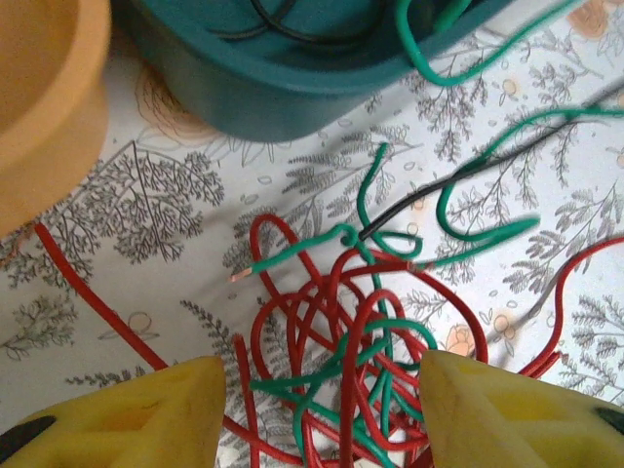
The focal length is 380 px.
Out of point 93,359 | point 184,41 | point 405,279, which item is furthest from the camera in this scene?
point 405,279

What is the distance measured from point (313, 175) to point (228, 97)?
0.204ft

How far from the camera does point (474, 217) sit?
0.188 m

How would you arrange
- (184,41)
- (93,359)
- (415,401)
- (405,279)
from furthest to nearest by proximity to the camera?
(405,279), (415,401), (93,359), (184,41)

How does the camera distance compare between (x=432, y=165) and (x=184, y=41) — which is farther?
(x=432, y=165)

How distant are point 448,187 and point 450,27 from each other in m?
0.087

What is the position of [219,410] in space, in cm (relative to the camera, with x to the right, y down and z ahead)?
(-2.3, 4.2, 8.9)

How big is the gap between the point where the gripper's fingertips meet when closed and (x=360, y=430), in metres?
0.057

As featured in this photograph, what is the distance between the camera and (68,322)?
0.417 feet

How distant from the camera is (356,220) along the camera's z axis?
0.548ft

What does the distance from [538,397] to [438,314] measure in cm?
10.4

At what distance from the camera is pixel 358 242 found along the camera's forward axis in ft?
0.507

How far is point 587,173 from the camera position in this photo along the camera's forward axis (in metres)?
0.218

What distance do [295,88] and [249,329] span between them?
0.301ft

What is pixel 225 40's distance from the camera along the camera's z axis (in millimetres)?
156

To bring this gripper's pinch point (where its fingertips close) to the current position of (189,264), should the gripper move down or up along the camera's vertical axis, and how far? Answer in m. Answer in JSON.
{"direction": "up", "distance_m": 0.023}

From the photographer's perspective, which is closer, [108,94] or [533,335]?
[108,94]

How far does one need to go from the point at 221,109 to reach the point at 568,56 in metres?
0.228

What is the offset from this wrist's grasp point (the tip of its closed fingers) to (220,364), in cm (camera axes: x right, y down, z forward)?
(-2.4, -0.4, -0.4)

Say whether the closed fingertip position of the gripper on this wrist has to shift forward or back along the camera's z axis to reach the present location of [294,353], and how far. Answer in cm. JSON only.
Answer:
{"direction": "forward", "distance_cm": 4.7}

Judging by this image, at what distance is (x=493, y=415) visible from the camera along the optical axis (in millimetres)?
63

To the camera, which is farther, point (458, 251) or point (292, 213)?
point (458, 251)

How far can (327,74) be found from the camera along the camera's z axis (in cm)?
9.4

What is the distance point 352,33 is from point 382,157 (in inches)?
2.34

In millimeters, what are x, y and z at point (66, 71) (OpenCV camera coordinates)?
(-52, -34, 79)

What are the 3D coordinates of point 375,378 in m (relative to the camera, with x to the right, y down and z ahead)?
(0.024, 0.057, 0.151)

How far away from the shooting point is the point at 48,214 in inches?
5.14
